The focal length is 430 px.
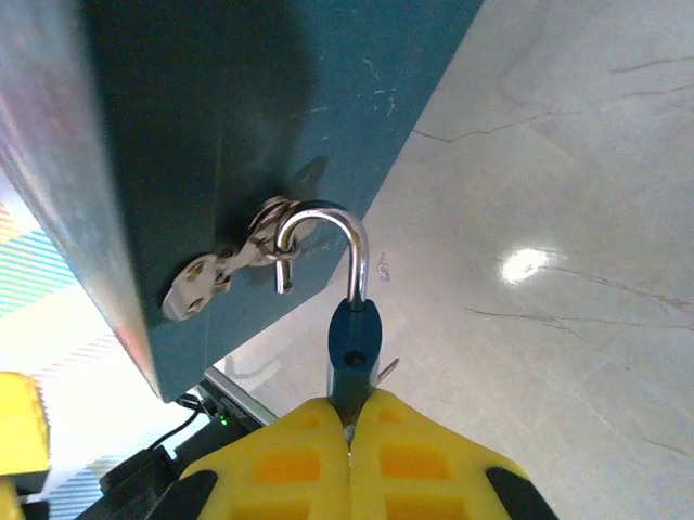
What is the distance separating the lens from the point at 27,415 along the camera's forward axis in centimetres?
17.6

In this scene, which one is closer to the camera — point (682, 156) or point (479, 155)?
point (682, 156)

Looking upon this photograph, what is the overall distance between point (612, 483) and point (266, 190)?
0.120 meters

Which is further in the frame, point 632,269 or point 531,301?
point 531,301

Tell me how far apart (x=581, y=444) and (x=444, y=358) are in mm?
46

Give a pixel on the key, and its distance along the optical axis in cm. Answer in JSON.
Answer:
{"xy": [387, 369], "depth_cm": 17.3}

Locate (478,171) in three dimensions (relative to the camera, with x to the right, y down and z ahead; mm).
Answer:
(32, -21, 100)

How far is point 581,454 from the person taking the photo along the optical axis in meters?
0.118

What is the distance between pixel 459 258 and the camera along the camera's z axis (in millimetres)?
118

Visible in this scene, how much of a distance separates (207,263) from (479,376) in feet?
0.314

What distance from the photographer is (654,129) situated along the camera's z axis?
7.1cm

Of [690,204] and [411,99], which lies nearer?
[690,204]

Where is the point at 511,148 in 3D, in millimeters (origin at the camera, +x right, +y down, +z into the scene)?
(37, -24, 92)

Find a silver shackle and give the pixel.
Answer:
[348, 231]

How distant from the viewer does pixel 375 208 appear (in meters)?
0.133

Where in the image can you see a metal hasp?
(192,287)

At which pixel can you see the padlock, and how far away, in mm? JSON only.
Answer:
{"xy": [352, 339], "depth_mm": 87}

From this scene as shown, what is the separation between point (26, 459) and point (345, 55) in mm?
222

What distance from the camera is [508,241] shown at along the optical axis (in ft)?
0.339

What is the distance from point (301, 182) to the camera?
0.084 meters

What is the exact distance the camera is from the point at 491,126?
9.2 centimetres
